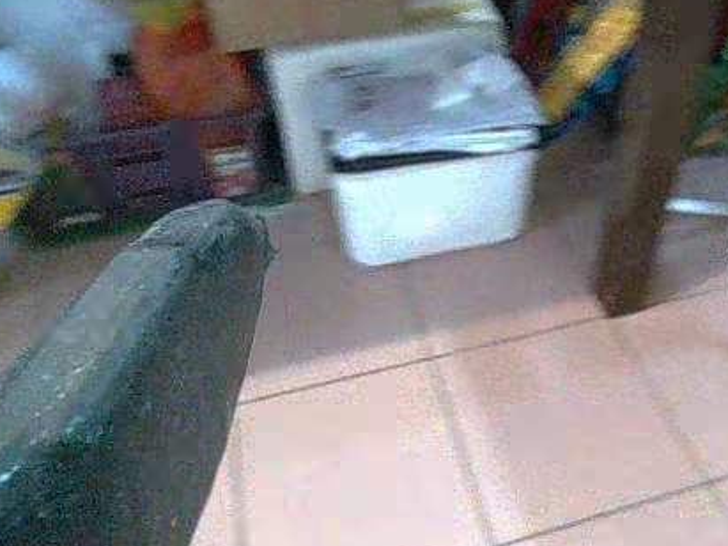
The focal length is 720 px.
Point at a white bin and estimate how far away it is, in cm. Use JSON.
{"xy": [447, 204], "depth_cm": 103.4}
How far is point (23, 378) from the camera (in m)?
0.06
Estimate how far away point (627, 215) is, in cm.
90.6
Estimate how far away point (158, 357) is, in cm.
6.8
